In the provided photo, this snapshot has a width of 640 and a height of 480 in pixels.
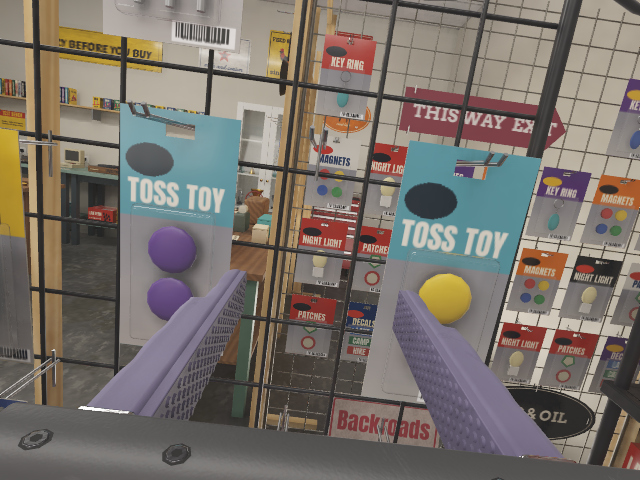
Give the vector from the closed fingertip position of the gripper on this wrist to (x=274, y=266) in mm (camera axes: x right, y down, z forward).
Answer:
(-45, -8, 150)

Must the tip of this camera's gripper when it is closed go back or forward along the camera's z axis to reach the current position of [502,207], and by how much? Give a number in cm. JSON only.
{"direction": "forward", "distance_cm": 4.8}

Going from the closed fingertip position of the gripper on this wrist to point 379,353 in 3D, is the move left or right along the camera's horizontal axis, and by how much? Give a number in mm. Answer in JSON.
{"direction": "right", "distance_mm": 46}

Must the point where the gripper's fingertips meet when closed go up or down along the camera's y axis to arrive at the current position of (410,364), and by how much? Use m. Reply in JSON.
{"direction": "down", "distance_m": 0.023}

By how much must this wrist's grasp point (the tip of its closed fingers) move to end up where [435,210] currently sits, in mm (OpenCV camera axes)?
(80, -55, 49)

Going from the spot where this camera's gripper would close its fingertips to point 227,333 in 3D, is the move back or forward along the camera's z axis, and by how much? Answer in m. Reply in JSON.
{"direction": "back", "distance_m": 0.038}

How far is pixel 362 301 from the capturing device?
3.810 meters

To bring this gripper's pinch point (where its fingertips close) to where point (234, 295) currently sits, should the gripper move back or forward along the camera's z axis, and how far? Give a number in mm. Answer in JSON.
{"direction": "back", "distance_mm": 36}

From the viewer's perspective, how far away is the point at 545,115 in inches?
12.61

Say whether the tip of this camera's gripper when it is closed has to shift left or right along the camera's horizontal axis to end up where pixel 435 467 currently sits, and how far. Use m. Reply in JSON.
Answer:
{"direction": "right", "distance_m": 0.021}

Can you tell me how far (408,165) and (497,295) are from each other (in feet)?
0.388

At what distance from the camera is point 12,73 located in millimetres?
4496

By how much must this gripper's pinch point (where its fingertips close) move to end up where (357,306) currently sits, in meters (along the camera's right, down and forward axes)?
(0.125, 0.189, 1.019)

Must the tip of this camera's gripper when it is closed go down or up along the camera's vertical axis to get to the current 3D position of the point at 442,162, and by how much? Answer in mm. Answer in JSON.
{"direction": "up", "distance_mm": 86}

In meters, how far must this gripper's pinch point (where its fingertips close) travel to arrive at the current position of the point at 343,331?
0.175

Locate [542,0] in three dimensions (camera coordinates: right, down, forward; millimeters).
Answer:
(1577, -1697, 2582)

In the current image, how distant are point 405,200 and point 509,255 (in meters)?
0.086

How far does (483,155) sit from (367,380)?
188 millimetres

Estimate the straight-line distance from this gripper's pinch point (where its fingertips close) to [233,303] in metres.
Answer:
0.054

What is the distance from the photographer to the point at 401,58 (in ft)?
14.485
